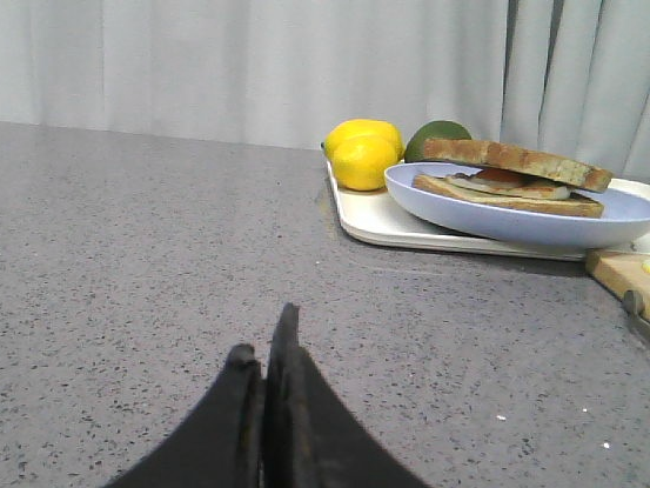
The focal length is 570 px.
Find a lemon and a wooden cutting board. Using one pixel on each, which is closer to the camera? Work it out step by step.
Lemon: pixel (361, 159), depth ≈ 56.6 cm
Wooden cutting board: pixel (620, 271), depth ≈ 40.1 cm
Depths: 40.1 < 56.6
Closer: wooden cutting board
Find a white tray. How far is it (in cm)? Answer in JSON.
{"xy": [372, 216], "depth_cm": 52.2}
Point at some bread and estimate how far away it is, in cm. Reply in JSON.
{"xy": [470, 152], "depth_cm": 48.0}
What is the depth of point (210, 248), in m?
0.423
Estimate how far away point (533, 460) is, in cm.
24.0
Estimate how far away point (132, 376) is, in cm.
27.1
